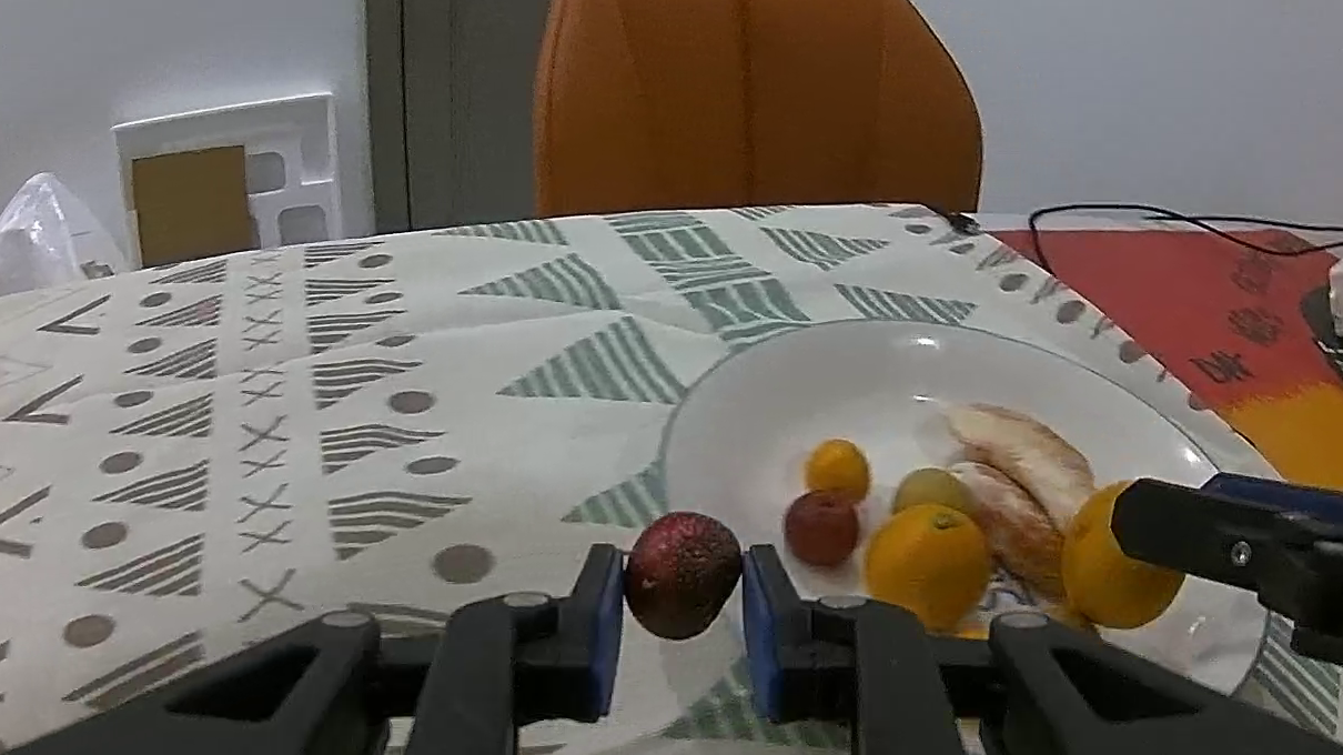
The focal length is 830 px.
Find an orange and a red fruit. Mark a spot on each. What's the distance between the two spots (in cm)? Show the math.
Orange: at (926, 561), depth ≈ 22.4 cm
Red fruit: at (685, 561), depth ≈ 13.9 cm
Offset in the image plane ≈ 7.2 cm
Depth offset = 22.4 - 13.9 = 8.5 cm
Total distance = sqrt(offset in the image plane^2 + depth offset^2) = sqrt(7.2^2 + 8.5^2) = 11.1 cm
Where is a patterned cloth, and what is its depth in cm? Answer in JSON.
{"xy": [87, 491], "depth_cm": 24.7}
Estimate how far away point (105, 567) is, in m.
0.218
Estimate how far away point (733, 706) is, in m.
0.210
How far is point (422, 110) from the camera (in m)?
1.513
